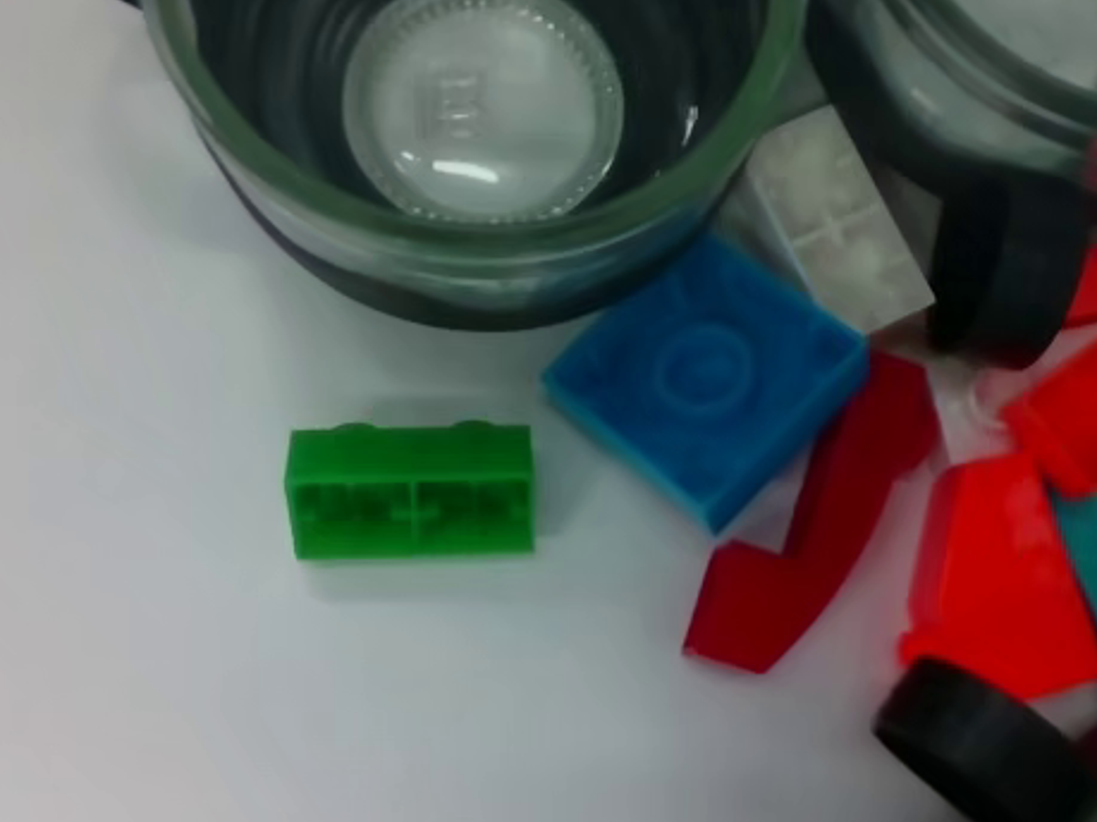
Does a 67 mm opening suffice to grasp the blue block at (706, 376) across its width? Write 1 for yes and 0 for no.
1
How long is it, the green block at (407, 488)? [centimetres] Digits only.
3.1
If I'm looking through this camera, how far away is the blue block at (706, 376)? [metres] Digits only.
0.197
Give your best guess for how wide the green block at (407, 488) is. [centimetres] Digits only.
1.7
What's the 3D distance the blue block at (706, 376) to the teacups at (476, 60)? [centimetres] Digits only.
6.0
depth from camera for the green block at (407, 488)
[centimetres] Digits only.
19.0
